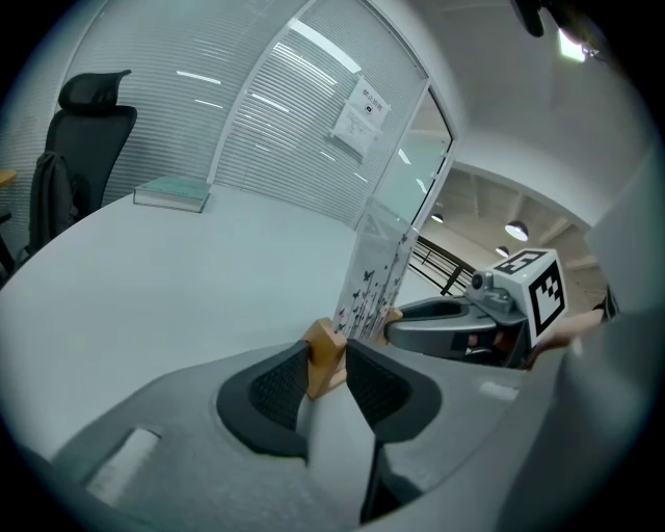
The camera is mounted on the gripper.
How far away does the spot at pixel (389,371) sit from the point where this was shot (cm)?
6.8cm
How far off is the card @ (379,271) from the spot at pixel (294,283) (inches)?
6.5in
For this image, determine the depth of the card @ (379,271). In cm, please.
11.9cm
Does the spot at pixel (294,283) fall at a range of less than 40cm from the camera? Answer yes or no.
yes
